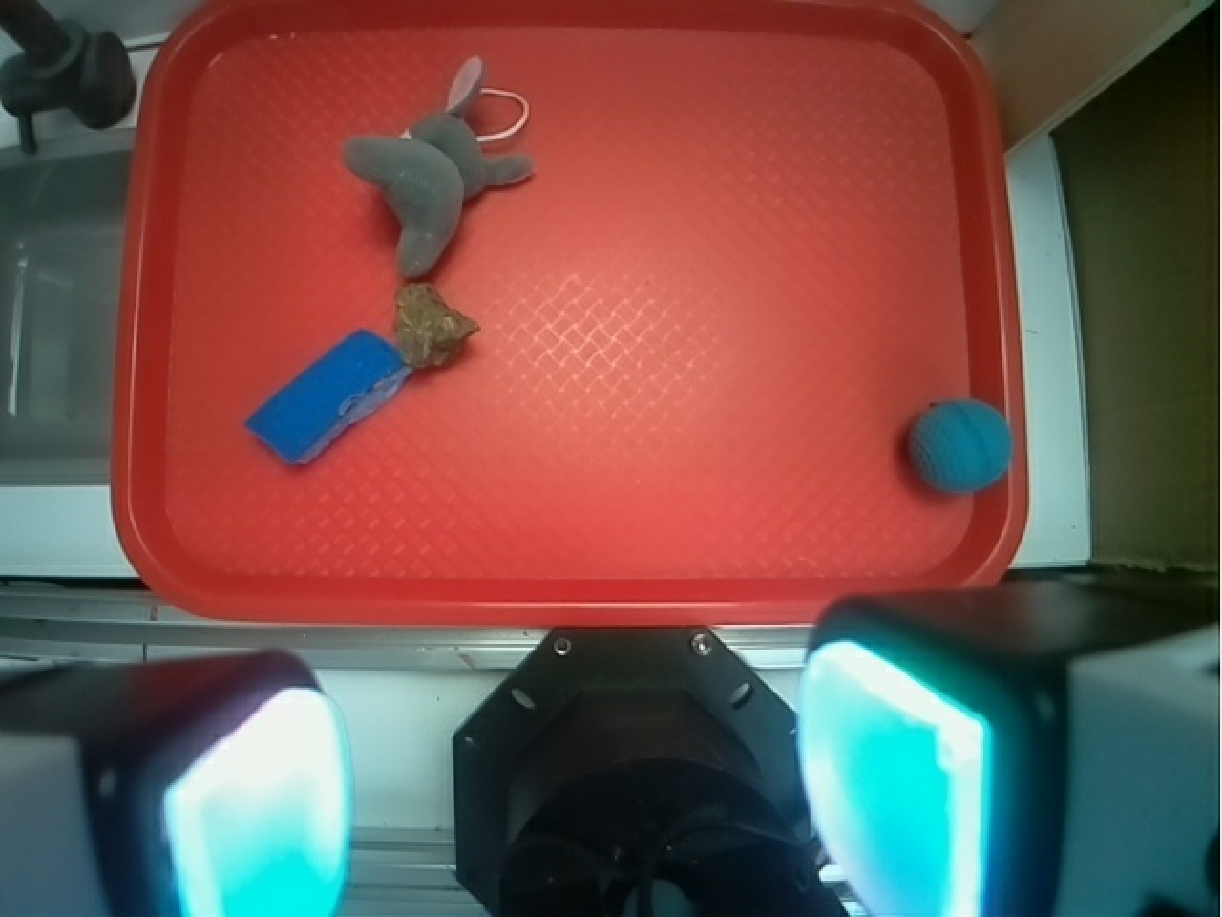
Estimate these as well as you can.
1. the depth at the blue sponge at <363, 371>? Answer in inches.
Around 10.2 in.
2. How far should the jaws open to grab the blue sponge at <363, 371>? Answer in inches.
Best guess: 1.1 in.
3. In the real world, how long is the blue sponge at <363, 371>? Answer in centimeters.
I'd put the blue sponge at <363, 371> at 6.7 cm.
